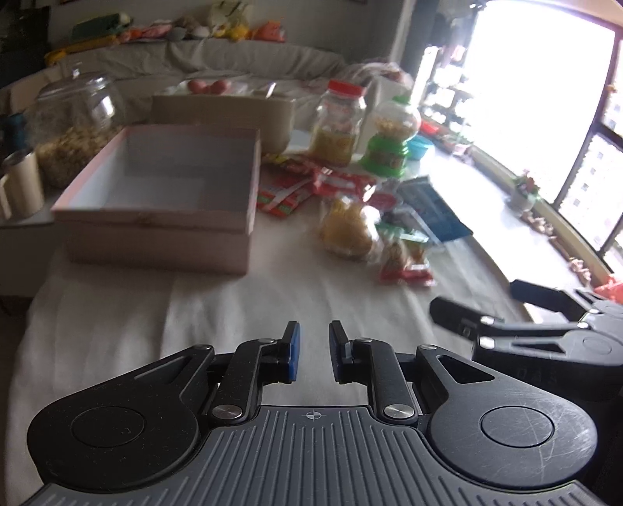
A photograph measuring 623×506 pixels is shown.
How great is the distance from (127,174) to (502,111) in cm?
329.9

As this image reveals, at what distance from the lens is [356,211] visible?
1.017ft

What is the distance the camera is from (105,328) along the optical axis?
7.25 inches

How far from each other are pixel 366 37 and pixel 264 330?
247.7 cm

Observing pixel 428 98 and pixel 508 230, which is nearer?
pixel 508 230

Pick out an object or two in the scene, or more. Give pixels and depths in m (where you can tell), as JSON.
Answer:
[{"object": "snack packets", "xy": [373, 233], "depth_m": 0.309}, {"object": "pink box", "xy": [163, 202]}, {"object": "red lid", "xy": [346, 88], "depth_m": 0.413}, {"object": "green candy dispenser", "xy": [393, 136], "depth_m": 0.466}, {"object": "white cloth", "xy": [233, 304], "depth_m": 0.236}]

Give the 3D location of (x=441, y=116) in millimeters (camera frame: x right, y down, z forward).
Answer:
(1667, -1785, 3173)

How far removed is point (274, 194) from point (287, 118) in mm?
163

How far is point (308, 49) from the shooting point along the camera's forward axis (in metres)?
1.702

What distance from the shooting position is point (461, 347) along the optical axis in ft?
0.790

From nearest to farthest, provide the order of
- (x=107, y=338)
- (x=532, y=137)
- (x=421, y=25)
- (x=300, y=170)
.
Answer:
(x=107, y=338) → (x=300, y=170) → (x=421, y=25) → (x=532, y=137)

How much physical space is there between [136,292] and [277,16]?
228.7 centimetres

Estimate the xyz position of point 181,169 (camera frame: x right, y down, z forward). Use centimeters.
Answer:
(-18.0, -11.9, 36.0)

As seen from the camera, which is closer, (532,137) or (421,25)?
(421,25)

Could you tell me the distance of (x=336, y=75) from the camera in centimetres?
166.0

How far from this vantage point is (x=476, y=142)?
2.800 metres

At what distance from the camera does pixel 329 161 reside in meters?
0.478

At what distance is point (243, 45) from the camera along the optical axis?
1.570 m
